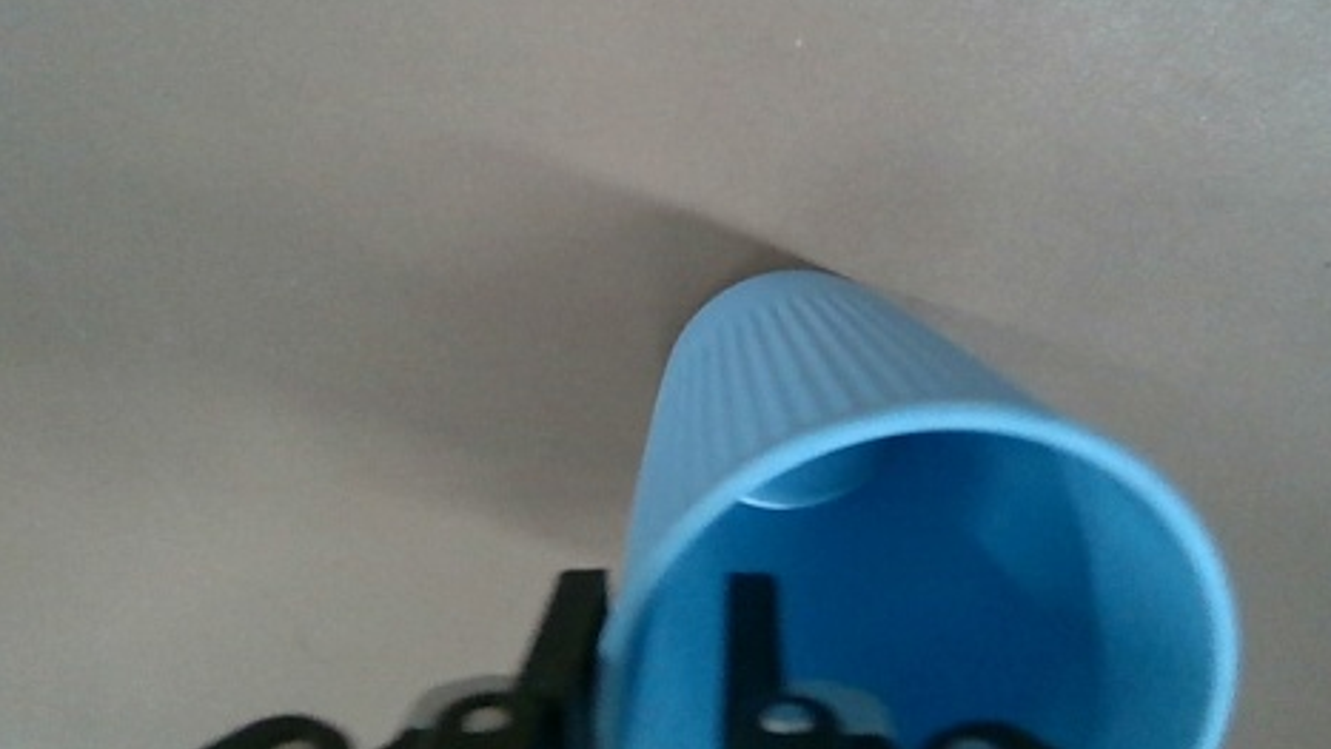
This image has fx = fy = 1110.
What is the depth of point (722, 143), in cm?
22.4
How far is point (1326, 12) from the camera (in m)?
0.22
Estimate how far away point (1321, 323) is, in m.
0.23
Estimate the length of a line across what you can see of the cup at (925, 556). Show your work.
Real size ~ 7.6 cm
Edge pixels: (610, 617), (1187, 506)
Size in the image = sqrt((1187 - 610)**2 + (617 - 506)**2) = 588 px
